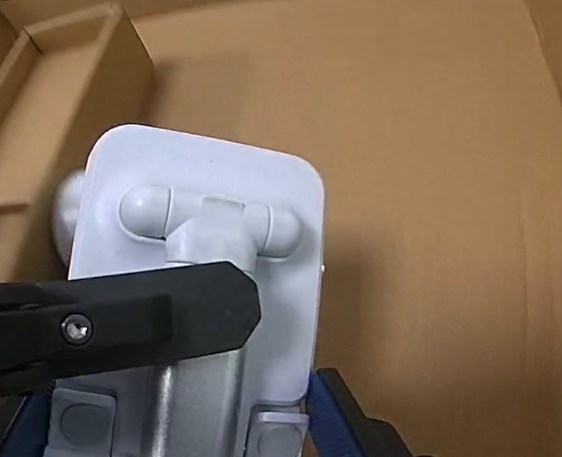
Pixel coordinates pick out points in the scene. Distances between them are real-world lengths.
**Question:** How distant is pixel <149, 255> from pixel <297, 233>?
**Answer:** 3.8 centimeters

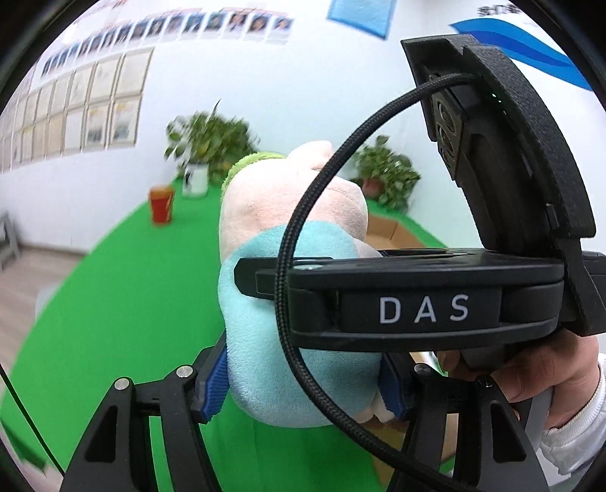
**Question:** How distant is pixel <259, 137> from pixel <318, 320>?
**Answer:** 139.9 centimeters

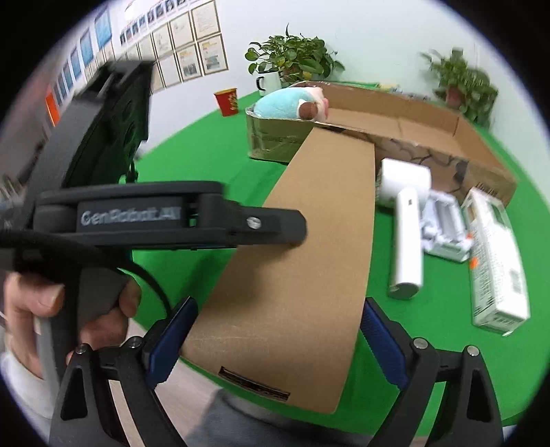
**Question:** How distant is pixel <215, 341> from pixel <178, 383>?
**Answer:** 97.1 centimeters

